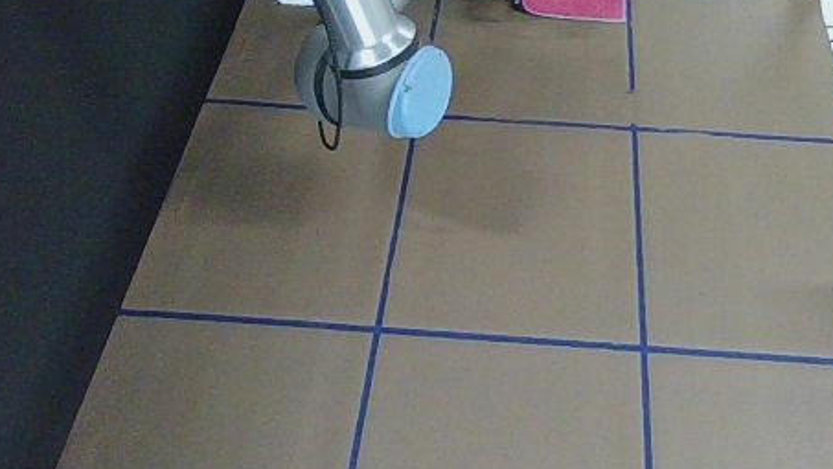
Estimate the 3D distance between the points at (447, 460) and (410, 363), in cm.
14.6
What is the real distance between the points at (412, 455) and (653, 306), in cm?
41.4
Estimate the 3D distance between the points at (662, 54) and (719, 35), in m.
0.13
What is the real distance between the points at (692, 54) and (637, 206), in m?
0.38
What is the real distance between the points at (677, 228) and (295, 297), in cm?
62.4
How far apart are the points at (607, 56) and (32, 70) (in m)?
0.95
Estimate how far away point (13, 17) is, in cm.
87.7
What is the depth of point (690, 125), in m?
1.24
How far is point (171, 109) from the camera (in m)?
1.35
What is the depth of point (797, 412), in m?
0.95
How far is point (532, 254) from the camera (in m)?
1.09
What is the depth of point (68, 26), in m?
0.99
